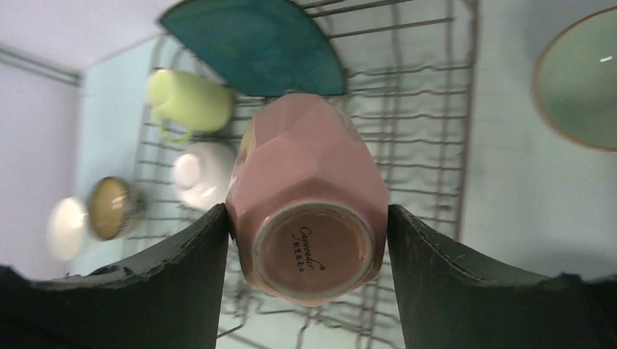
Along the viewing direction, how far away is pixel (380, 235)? 125 millimeters.
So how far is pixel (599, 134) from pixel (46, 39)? 890 millimeters.
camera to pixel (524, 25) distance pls 334 millimeters.
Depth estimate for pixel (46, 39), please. 622 millimeters.
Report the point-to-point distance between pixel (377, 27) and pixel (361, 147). 339 millimeters.
